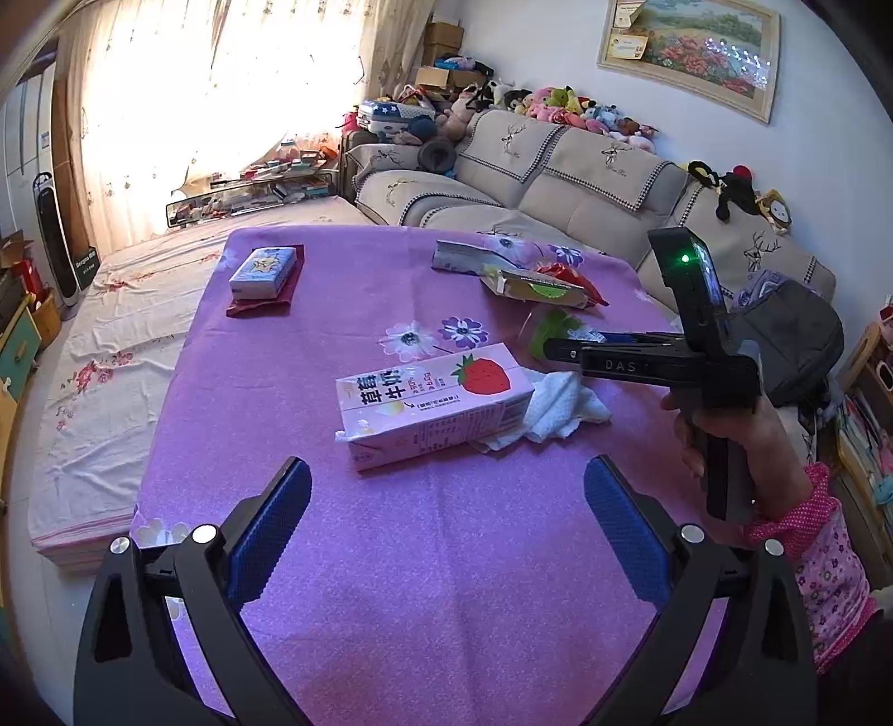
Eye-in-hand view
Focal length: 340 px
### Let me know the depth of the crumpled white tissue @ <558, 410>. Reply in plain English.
Estimated at 9.7 inches.

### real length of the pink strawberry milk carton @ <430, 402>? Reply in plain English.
4.7 inches.

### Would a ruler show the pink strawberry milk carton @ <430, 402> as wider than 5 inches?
no

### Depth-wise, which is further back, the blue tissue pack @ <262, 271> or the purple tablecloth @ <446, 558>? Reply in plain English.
Farther: the blue tissue pack

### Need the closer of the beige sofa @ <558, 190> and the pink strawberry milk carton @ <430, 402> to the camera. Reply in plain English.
The pink strawberry milk carton is in front.

